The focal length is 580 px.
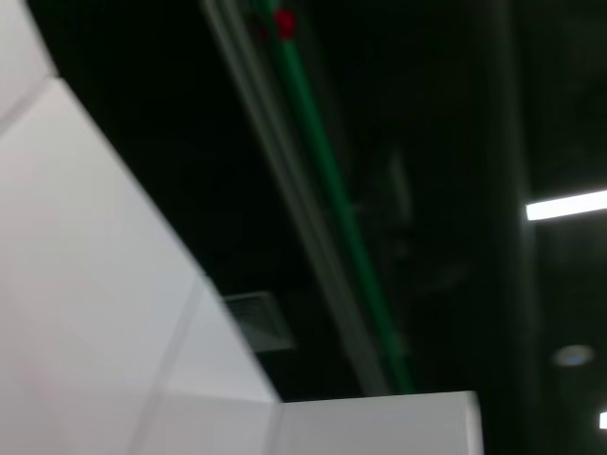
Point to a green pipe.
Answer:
[340,208]

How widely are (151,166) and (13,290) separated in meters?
1.968

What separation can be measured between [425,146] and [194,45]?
1.071 metres

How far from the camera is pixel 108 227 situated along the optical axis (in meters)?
0.809

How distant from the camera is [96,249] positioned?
77.6 centimetres

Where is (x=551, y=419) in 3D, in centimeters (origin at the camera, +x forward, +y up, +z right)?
(411.4, -133.7, 179.4)

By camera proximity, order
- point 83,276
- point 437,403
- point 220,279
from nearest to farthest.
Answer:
point 83,276
point 437,403
point 220,279

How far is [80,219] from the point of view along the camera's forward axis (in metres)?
0.751

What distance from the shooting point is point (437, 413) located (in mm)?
1118

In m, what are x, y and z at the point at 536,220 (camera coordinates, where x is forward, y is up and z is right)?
(2.847, 0.049, 1.170)

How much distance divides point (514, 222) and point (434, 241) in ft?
1.264

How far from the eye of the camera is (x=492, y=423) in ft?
13.611

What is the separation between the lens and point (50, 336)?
674 mm

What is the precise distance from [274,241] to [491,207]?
1.054 metres

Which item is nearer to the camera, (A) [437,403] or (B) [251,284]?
(A) [437,403]

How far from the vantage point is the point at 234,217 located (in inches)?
107.64

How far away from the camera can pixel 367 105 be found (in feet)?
7.946

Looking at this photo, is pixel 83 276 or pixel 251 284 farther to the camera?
pixel 251 284
